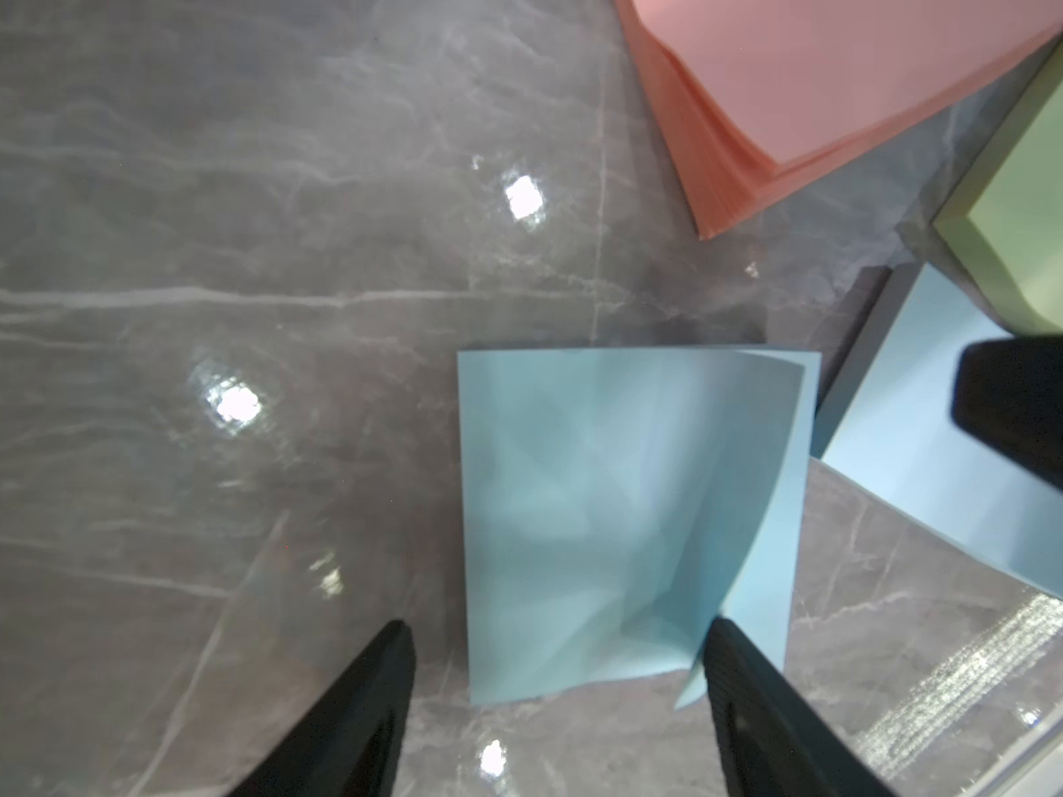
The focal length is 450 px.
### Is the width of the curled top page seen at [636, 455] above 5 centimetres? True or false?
true

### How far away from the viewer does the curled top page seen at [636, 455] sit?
10 centimetres from the camera.

